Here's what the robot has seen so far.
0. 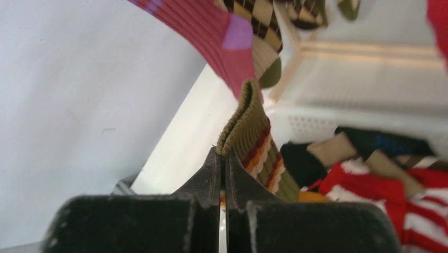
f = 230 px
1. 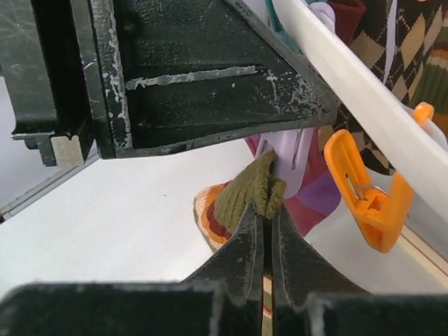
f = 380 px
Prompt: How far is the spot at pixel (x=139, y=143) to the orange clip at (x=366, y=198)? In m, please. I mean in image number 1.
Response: 0.083 m.

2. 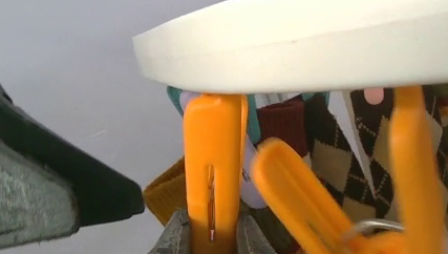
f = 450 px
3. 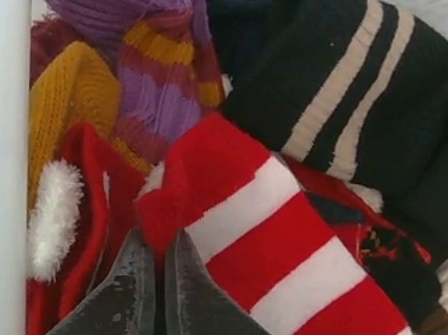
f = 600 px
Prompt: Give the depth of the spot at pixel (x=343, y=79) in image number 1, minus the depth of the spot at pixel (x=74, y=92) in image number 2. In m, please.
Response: -0.487 m.

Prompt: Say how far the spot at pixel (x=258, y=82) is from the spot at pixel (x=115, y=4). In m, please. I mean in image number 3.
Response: 0.054 m.

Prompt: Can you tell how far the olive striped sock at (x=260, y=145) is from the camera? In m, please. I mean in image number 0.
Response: 0.159 m.

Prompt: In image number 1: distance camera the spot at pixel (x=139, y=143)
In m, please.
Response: 0.123 m.

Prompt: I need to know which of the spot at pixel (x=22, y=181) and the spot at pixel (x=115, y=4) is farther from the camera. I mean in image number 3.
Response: The spot at pixel (x=115, y=4).

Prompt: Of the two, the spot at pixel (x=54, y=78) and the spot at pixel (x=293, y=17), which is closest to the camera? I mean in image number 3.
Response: The spot at pixel (x=54, y=78).

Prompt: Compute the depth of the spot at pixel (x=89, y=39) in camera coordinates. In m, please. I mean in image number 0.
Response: 0.549 m.

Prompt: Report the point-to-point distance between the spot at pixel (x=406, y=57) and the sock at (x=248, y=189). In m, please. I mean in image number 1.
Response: 0.256 m.

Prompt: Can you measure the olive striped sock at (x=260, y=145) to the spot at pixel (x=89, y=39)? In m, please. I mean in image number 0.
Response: 0.574 m.

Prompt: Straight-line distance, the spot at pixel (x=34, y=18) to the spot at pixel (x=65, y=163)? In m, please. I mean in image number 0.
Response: 0.341 m.

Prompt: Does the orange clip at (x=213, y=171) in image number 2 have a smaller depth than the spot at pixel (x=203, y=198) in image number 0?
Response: No.

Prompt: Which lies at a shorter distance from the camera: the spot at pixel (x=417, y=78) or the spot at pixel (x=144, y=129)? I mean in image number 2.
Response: The spot at pixel (x=417, y=78).

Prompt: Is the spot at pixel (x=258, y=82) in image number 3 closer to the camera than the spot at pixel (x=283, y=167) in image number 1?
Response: No.

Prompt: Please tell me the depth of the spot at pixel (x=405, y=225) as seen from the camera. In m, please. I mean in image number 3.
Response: 0.225 m.

